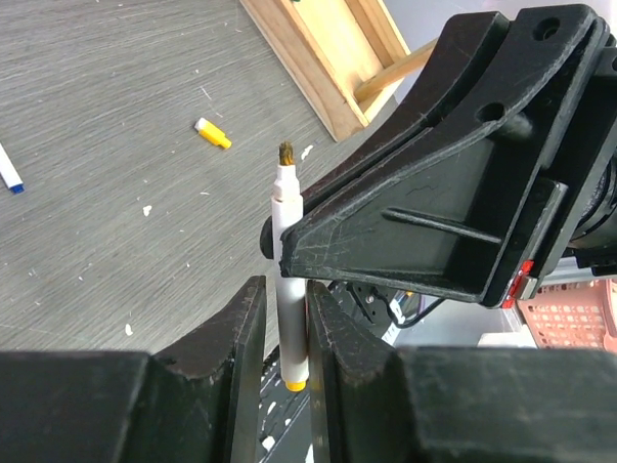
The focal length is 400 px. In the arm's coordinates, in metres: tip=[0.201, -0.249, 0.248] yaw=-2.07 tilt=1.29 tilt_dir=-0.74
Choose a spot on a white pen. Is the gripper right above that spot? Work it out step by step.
White pen: at (285, 199)
Going straight down, the gripper lands at: (283, 284)
Offset right in the image ≈ -0.027 m
Offset up in the image ≈ 0.016 m
Image right, in the arm's axes = (cos(yaw), sin(yaw)) = (cos(-2.07), sin(-2.07)) = (-0.479, -0.878)
Image up, in the arm's axes = (-sin(yaw), cos(yaw)) = (0.878, -0.479)
Move = offset right × image right + offset up × image up = -0.027 × (-0.479, -0.878) + 0.016 × (0.878, -0.479) = (0.027, 0.016) m
Target = tip + move = (0.201, -0.249) + (0.027, 0.016) = (0.228, -0.233) m
Distance to move = √(0.027² + 0.016²) = 0.031 m
Lined up (within 0.02 m)? 0.031 ≥ 0.02, so no
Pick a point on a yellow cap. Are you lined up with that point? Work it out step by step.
Yellow cap: at (206, 129)
Going straight down, the gripper lands at: (283, 284)
Offset right in the image ≈ 0.071 m (measured parallel to the ground, though from here the point appears left of the landing spot)
Offset up in the image ≈ 0.205 m
Image right, in the arm's axes = (cos(yaw), sin(yaw)) = (cos(-2.07), sin(-2.07)) = (-0.479, -0.878)
Image up, in the arm's axes = (-sin(yaw), cos(yaw)) = (0.878, -0.479)
Move = offset right × image right + offset up × image up = 0.071 × (-0.479, -0.878) + 0.205 × (0.878, -0.479) = (0.146, -0.161) m
Target = tip + move = (0.201, -0.249) + (0.146, -0.161) = (0.347, -0.410) m
Distance to move = √(0.146² + (-0.161)²) = 0.217 m
Lined up (within 0.02 m)? 0.217 ≥ 0.02, so no
